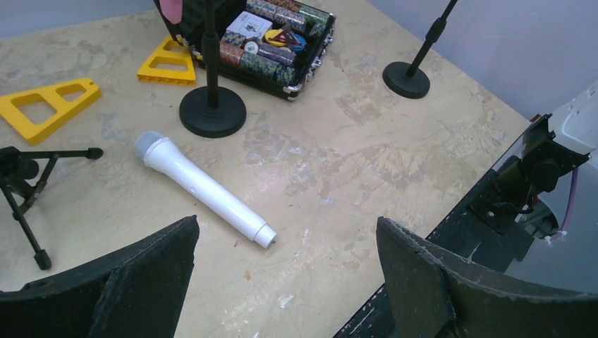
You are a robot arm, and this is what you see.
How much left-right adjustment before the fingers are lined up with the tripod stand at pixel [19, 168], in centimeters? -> 28.7 cm to the left
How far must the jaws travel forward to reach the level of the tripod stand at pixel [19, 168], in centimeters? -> about 13.0 cm
